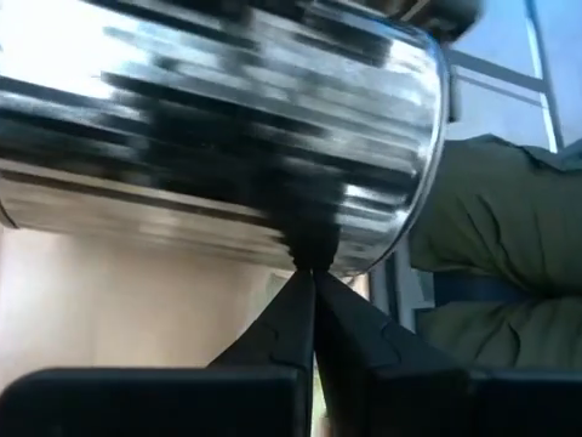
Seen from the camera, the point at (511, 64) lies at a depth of 161.3 cm.
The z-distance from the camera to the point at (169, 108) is 8.3 cm.
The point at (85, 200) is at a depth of 9.2 cm.
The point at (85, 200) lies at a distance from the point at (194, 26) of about 4.8 cm.
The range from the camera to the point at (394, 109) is 9.5 cm.
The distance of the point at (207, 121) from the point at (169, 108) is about 0.8 cm.
